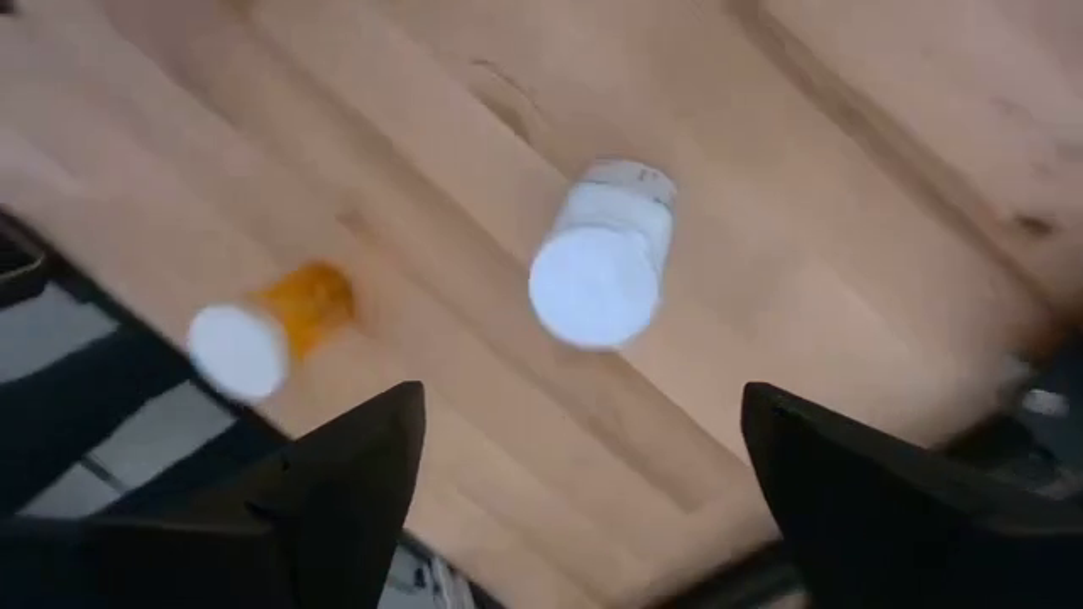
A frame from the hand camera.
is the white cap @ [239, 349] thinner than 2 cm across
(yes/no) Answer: No
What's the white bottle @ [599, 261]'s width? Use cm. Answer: Approximately 3 cm
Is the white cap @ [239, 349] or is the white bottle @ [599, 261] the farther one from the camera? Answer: The white cap
